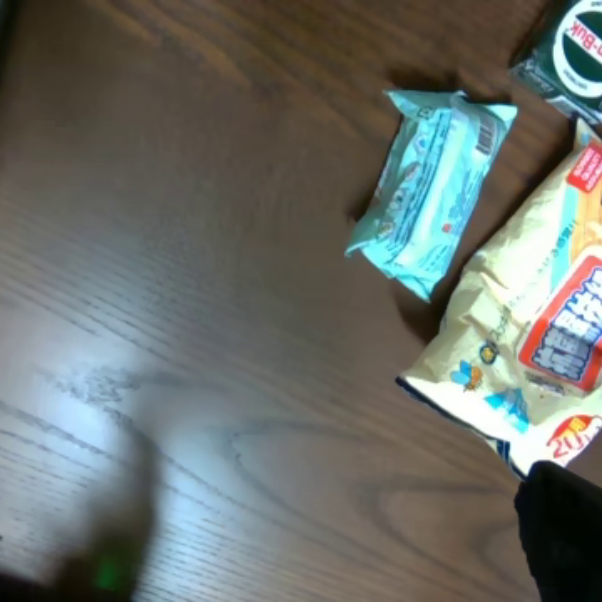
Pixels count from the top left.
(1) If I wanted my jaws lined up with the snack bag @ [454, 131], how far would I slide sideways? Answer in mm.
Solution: 112 mm right.
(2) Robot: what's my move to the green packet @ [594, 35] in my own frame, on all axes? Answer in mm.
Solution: Should be 197 mm right, 74 mm up and 275 mm forward.
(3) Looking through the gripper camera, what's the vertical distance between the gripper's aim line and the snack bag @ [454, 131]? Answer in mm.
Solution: 25 mm up.
